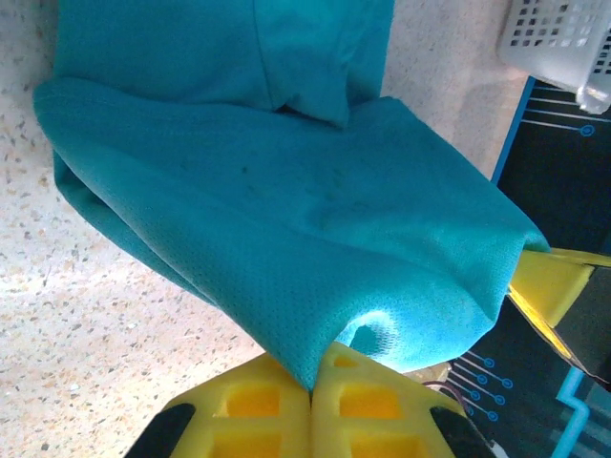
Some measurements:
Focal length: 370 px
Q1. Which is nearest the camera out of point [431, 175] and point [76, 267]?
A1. Point [76, 267] is in front.

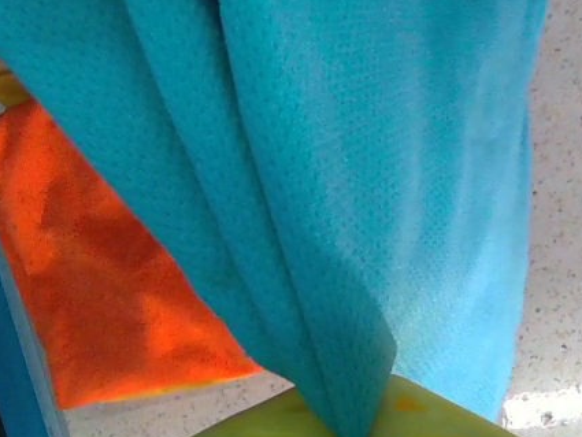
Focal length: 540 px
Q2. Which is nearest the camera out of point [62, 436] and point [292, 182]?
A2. Point [292, 182] is in front.

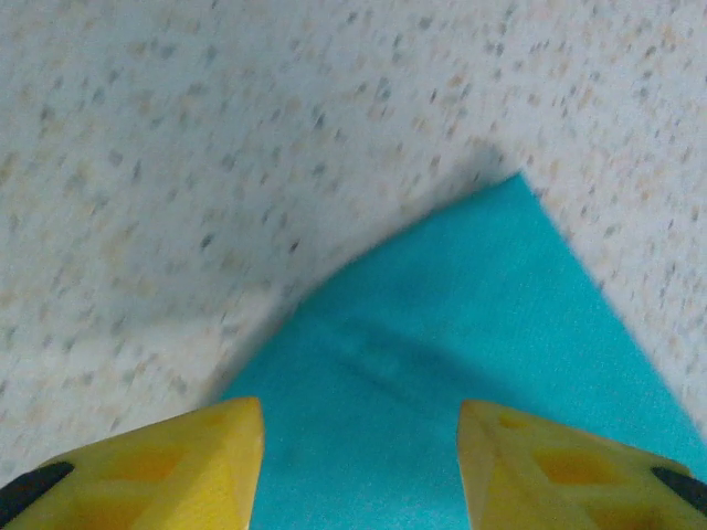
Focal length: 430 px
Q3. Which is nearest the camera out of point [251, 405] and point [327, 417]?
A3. Point [251, 405] is in front.

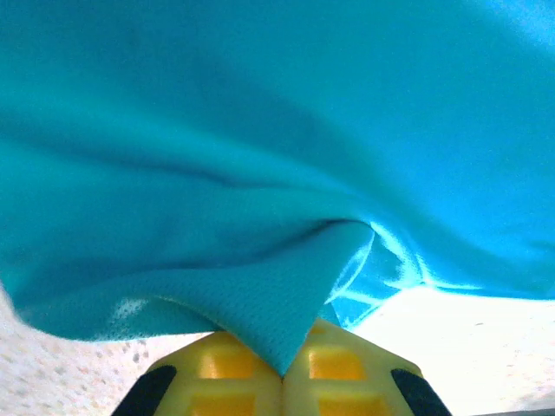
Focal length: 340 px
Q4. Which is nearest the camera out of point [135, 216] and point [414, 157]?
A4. Point [135, 216] is in front.

